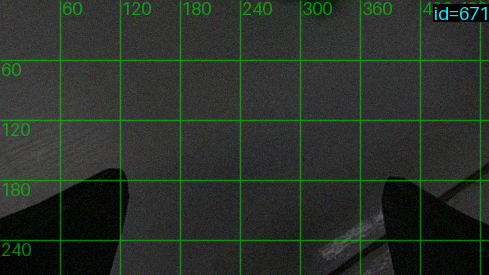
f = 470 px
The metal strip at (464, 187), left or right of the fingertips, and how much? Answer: 0.148 metres right.
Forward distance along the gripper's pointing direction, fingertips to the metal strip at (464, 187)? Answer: 0.109 metres.
